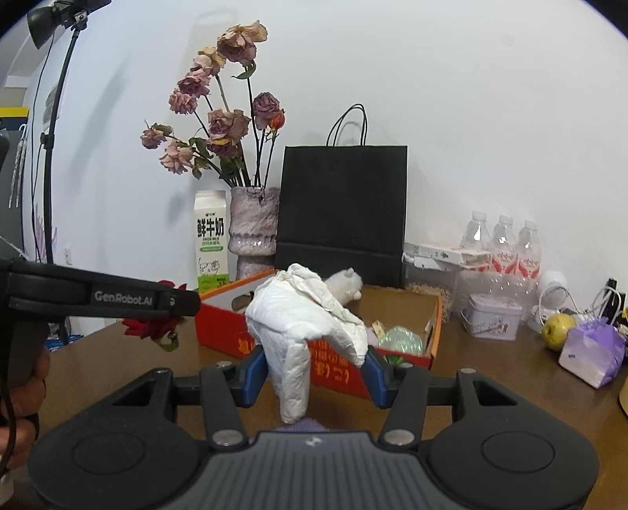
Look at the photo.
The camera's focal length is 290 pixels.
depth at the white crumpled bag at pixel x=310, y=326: 4.6 inches
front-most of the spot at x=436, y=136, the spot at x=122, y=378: the spot at x=122, y=378
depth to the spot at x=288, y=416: 4.9 inches
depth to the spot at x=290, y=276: 6.0 inches
